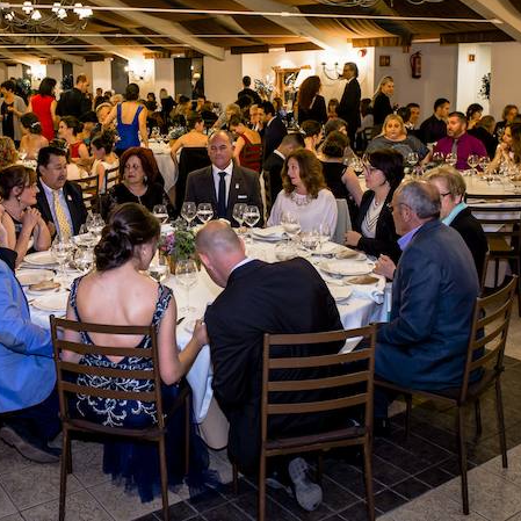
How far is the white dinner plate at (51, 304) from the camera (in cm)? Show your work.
Edges: (29, 301), (67, 303)
Real size: about 18.3 cm
Size in pixels = sqrt((67 - 29)^2 + (303 - 301)^2) = 38 px
Focal length: about 680 px
Depth = focal length * real size / size in pixels = 680 * 18.3 / 38 = 327.5 cm
